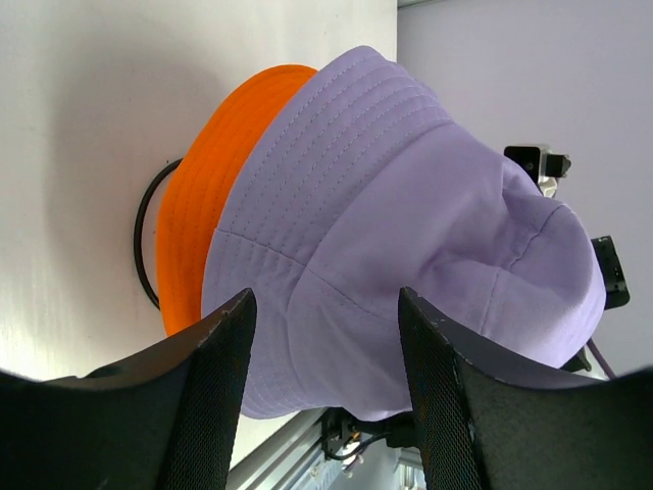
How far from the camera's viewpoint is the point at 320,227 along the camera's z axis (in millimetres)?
185

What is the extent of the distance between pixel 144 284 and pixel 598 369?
1.616ft

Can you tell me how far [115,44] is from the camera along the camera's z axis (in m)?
0.26

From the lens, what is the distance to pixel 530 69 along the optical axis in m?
0.77

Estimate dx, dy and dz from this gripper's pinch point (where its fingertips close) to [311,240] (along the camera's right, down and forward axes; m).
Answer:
(-0.007, -0.021, 0.036)

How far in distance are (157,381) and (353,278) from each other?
0.380ft

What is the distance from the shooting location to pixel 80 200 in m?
0.24

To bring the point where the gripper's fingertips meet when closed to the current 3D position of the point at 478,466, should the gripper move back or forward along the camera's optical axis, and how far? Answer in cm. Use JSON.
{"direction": "back", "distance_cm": 7.6}

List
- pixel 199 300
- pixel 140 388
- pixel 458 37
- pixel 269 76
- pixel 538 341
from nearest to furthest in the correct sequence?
pixel 140 388, pixel 538 341, pixel 199 300, pixel 269 76, pixel 458 37

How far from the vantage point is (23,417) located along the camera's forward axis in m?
0.04

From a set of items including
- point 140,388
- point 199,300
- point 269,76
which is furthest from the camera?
point 269,76

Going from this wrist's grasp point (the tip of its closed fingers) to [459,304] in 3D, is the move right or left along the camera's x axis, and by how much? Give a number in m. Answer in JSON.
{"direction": "right", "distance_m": 0.056}

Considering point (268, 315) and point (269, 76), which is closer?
point (268, 315)

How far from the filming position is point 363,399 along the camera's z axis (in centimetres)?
18.0

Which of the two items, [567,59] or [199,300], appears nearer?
[199,300]

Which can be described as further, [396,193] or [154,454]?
[396,193]

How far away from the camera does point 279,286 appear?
0.19 metres

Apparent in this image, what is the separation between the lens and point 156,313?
0.987 feet

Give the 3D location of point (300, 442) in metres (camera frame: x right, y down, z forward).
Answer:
(-0.038, 0.249, 0.508)

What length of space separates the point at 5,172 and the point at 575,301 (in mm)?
286

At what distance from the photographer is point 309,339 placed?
18.5 cm

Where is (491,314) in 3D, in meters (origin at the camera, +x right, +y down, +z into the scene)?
(0.066, 0.027, 0.163)

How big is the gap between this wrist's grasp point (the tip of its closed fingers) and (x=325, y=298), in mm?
29

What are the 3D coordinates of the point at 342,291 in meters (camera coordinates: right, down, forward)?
(0.005, 0.019, 0.176)

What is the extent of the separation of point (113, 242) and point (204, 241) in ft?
0.33

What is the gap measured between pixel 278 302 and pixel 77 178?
0.515 ft

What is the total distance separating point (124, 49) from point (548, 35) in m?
0.79
